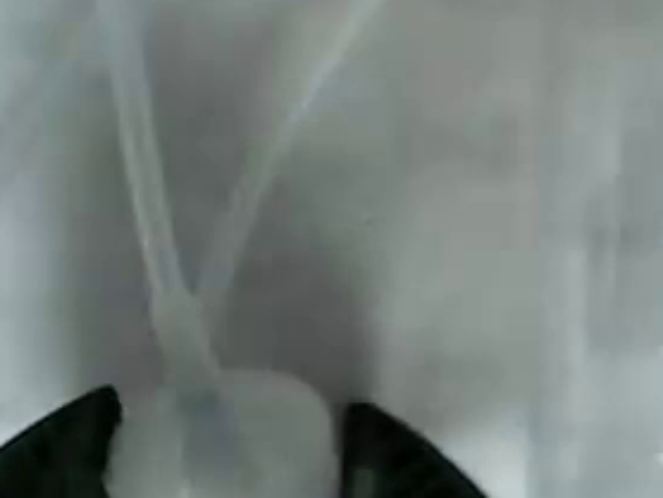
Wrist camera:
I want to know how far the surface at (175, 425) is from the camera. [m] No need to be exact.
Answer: 0.13 m
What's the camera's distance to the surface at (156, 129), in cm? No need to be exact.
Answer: 13 cm
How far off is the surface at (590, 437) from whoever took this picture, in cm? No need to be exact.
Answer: 14 cm
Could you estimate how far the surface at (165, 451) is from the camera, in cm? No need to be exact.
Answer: 13 cm
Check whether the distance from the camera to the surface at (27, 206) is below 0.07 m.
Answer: no
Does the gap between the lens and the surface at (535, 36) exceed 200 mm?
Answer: no
